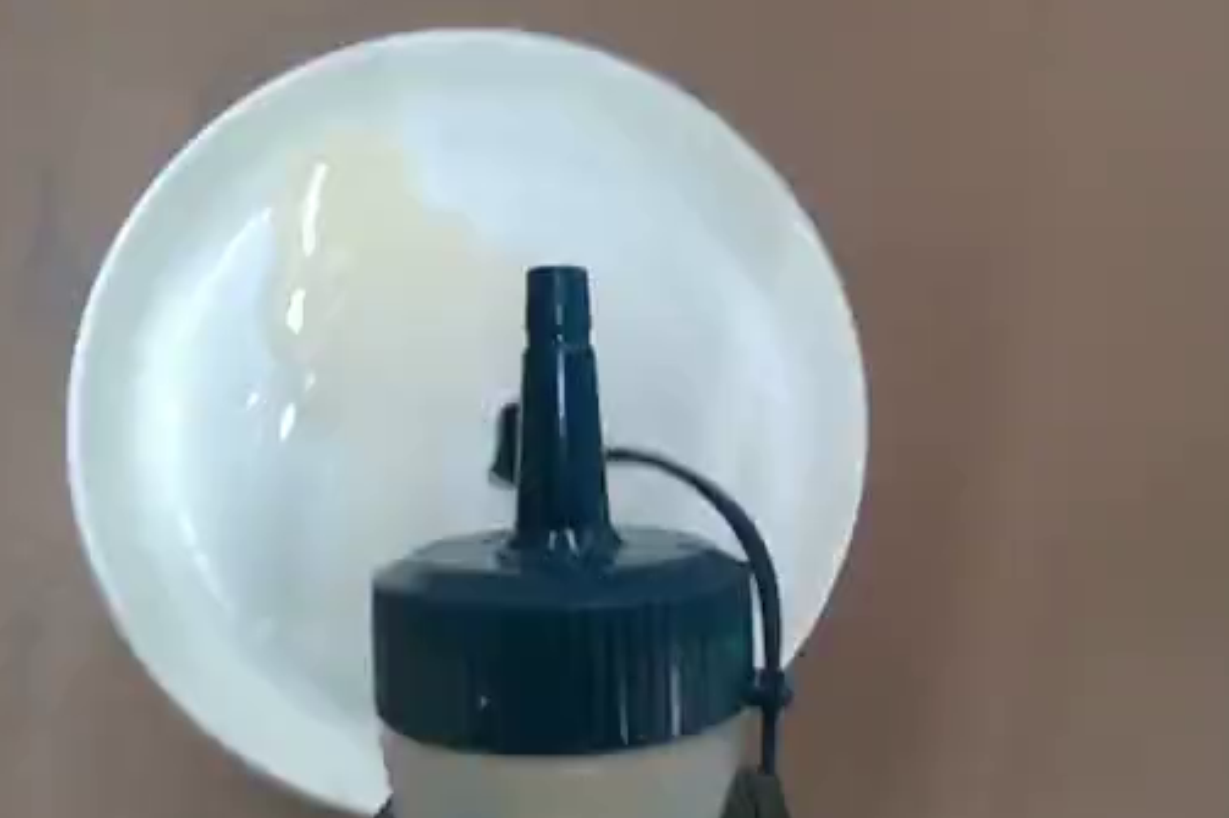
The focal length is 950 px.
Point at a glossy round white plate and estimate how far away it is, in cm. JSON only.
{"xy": [299, 355], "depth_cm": 22.1}
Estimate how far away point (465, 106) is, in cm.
21.3
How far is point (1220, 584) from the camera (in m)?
0.32
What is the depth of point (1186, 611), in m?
0.32
